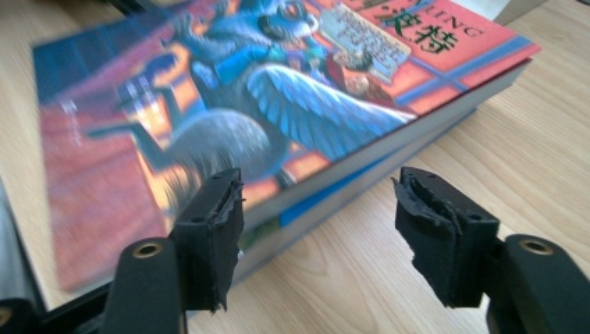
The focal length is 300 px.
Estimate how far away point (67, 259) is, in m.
0.105
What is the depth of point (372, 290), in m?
0.154
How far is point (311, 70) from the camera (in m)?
0.166
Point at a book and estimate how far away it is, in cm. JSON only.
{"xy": [299, 92], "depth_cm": 15.6}
